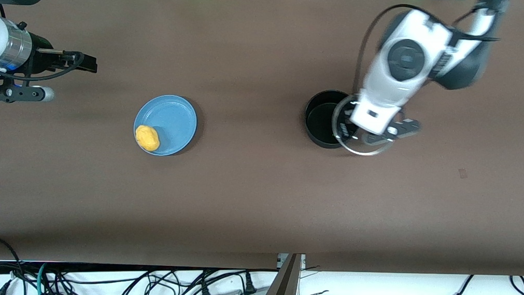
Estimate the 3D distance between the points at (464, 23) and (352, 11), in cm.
40.4
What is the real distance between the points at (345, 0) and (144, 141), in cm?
83.4
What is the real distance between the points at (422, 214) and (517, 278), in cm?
30.2
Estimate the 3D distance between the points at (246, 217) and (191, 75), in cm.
50.4
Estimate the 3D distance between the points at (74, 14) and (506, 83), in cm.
153.7
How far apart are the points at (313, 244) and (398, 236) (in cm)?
24.9
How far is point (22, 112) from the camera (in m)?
1.108
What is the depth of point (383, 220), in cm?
99.8
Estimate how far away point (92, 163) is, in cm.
105.0
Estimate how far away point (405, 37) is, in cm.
54.4
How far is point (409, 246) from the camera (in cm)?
97.4
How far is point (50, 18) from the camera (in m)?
1.222
